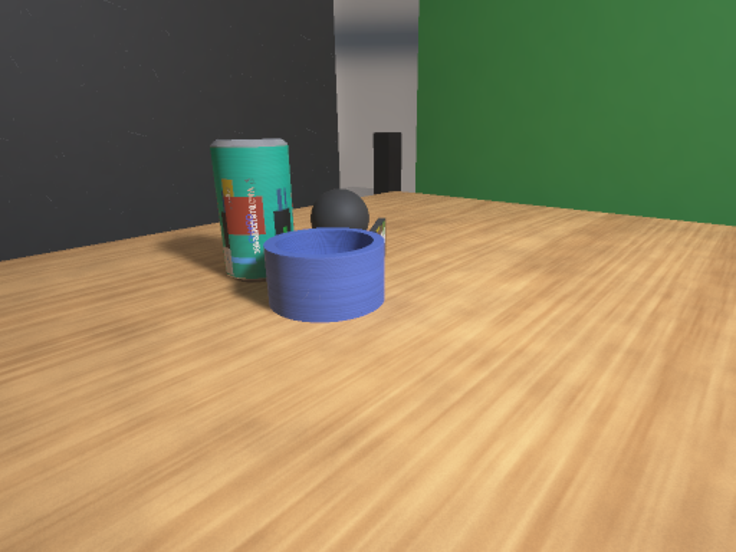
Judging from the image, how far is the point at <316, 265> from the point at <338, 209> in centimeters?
18 cm
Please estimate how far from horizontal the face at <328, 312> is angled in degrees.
90°
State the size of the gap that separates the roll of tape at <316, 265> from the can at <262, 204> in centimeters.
2 cm
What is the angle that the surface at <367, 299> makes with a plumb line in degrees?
0°
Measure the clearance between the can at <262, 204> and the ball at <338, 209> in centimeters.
5 cm
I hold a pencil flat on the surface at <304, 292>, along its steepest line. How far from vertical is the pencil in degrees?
0°
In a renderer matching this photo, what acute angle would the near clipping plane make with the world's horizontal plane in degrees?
71°
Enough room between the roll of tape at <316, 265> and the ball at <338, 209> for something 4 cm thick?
yes
